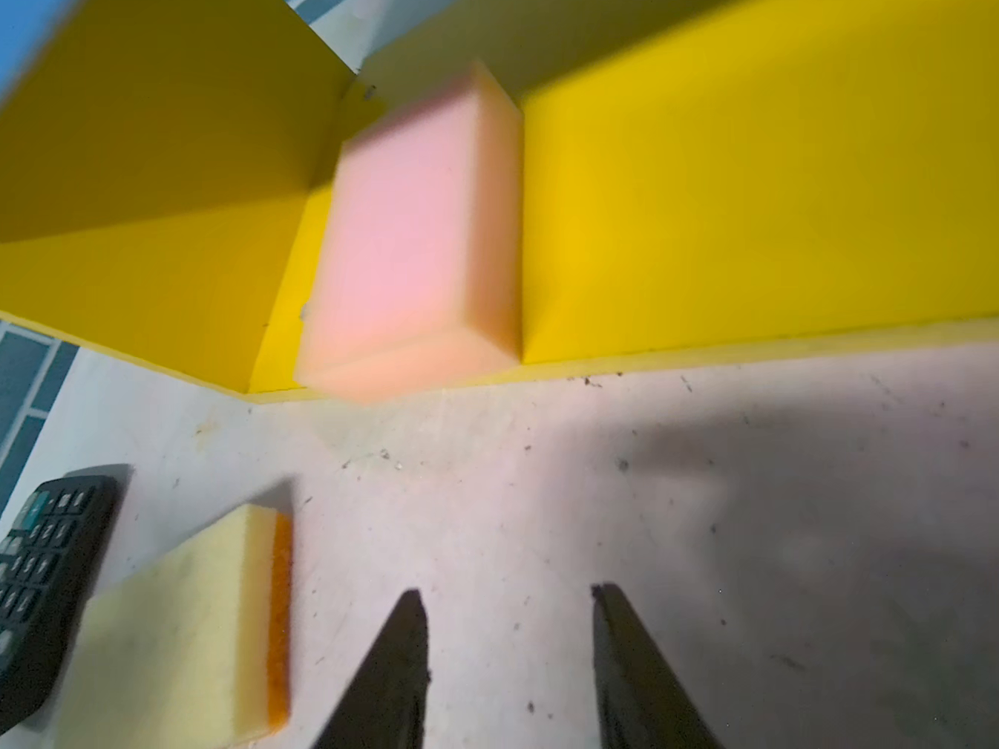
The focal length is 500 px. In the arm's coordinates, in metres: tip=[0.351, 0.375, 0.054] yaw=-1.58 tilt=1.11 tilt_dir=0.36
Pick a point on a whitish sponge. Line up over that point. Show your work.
Whitish sponge: pixel (180, 645)
Spot straight below the gripper: (598, 616)
Offset right in the image ≈ -0.151 m
Offset up in the image ≈ -0.006 m
Image right, in the arm's axes = (cos(yaw), sin(yaw)) = (cos(-1.58), sin(-1.58)) = (-0.009, -1.000)
Image up, in the arm's axes = (-sin(yaw), cos(yaw)) = (1.000, -0.009)
Move = offset right · image right + offset up · image up = -0.151 · (-0.009, -1.000) + (-0.006) · (1.000, -0.009) = (-0.005, 0.151) m
Target = tip + move = (0.351, 0.375) + (-0.005, 0.151) = (0.346, 0.526) m
Length of the move = √((-0.005)² + 0.151²) = 0.151 m
Lined up before the move (within 0.02 m)? 0.151 ≥ 0.02, so no
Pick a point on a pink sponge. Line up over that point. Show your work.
Pink sponge: pixel (413, 308)
Spot straight below the gripper: (598, 616)
Offset right in the image ≈ -0.028 m
Offset up in the image ≈ 0.071 m
Image right, in the arm's axes = (cos(yaw), sin(yaw)) = (cos(-1.58), sin(-1.58)) = (-0.009, -1.000)
Image up, in the arm's axes = (-sin(yaw), cos(yaw)) = (1.000, -0.009)
Move = offset right · image right + offset up · image up = -0.028 · (-0.009, -1.000) + 0.071 · (1.000, -0.009) = (0.071, 0.027) m
Target = tip + move = (0.351, 0.375) + (0.071, 0.027) = (0.422, 0.402) m
Length of the move = √(0.071² + 0.027²) = 0.076 m
Lined up before the move (within 0.02 m)? 0.076 ≥ 0.02, so no
